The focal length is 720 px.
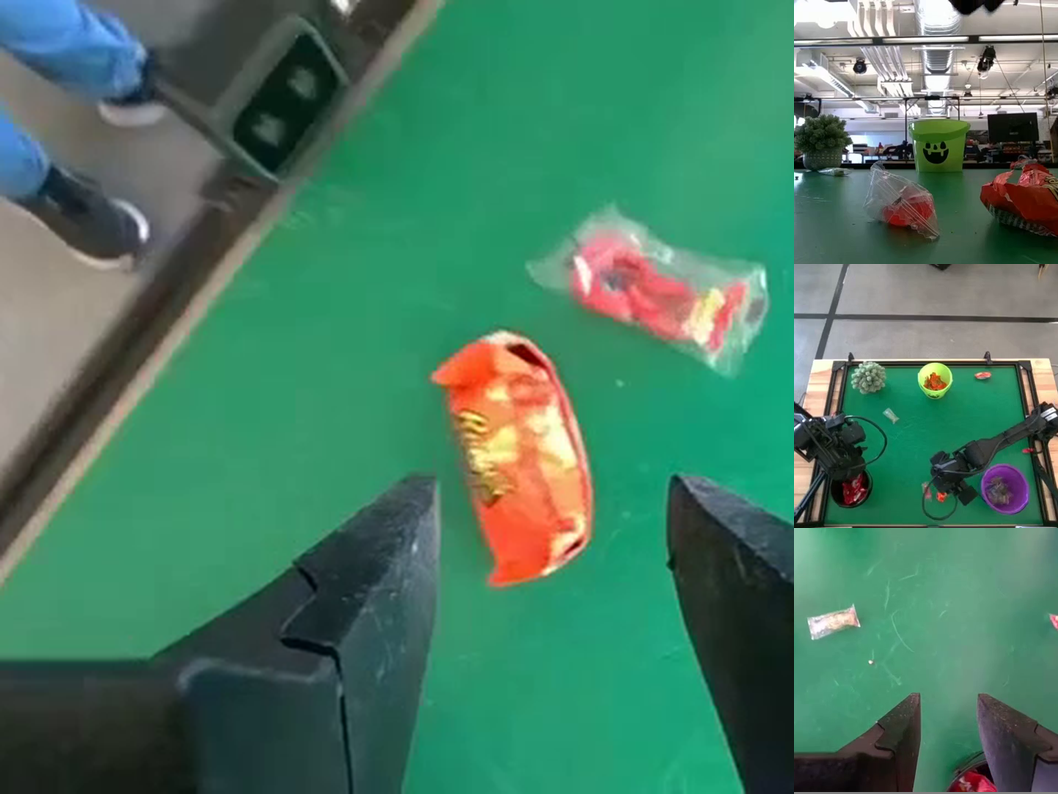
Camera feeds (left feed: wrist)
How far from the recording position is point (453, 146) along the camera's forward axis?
24.9cm

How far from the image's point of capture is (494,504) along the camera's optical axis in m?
0.225

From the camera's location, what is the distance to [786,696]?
0.067m

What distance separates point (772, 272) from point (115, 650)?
259 mm

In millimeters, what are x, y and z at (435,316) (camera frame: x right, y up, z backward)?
(14, 28, -247)

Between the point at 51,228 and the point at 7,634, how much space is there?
143 mm

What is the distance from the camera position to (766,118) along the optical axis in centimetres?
22.9

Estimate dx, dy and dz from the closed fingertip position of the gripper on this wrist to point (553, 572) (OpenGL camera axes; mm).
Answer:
(26, -40, -128)

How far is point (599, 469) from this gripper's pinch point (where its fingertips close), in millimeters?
133

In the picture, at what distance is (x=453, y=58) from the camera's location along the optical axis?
0.823ft

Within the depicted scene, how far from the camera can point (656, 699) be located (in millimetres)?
225

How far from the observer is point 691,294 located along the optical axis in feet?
0.717

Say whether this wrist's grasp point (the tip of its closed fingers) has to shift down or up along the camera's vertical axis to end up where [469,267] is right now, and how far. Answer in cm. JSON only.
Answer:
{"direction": "up", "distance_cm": 6.2}

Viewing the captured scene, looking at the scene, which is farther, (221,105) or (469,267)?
(469,267)

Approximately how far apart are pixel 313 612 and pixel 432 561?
1.30 inches

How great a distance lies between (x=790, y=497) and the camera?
8.68 inches

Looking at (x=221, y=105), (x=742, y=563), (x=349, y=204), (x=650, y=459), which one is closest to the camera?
(x=742, y=563)

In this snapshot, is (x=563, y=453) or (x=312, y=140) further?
(x=312, y=140)

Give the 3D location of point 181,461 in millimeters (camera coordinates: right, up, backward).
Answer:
(-73, -22, -261)

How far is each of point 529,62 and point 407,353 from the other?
11.1cm

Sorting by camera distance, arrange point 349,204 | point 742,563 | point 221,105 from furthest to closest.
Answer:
1. point 349,204
2. point 221,105
3. point 742,563

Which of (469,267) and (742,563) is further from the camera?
(469,267)

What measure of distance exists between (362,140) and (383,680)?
21.7cm

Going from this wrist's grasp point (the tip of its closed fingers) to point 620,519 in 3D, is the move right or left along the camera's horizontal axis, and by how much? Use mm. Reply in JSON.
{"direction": "right", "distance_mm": 48}

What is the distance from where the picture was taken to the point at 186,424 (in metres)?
0.261

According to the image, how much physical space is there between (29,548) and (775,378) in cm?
26.3

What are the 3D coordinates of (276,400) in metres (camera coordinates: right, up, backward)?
(-0.040, -0.001, -0.256)
